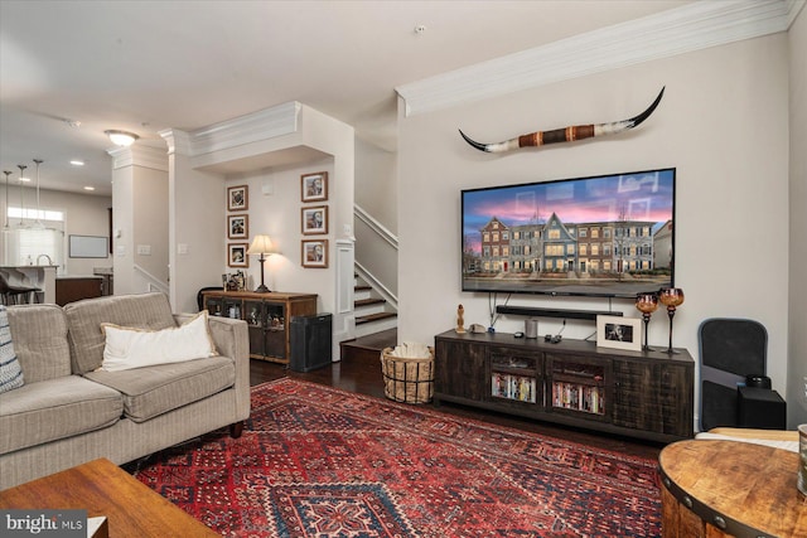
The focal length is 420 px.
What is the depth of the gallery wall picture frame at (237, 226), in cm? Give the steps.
Edge pixels: (237, 214), (237, 239)
True size ≈ 32.7 cm
Apparent size = 239 - 214 = 25 px
Depth = focal length × true size / apparent size = 420 × 32.7 / 25 = 549.4 cm
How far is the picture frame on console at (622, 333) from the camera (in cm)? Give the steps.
Edge pixels: (596, 333), (642, 333)
True size ≈ 29.7 cm
Apparent size = 642 - 596 = 46 px
Depth = focal length × true size / apparent size = 420 × 29.7 / 46 = 271.2 cm
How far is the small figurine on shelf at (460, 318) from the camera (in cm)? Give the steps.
Edge pixels: (460, 303), (460, 333)
True size ≈ 23.8 cm
Apparent size = 333 - 303 = 30 px
Depth = focal length × true size / apparent size = 420 × 23.8 / 30 = 333.2 cm
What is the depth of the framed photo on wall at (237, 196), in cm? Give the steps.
Edge pixels: (237, 185), (237, 211)
True size ≈ 33.3 cm
Apparent size = 211 - 185 = 26 px
Depth = focal length × true size / apparent size = 420 × 33.3 / 26 = 537.9 cm
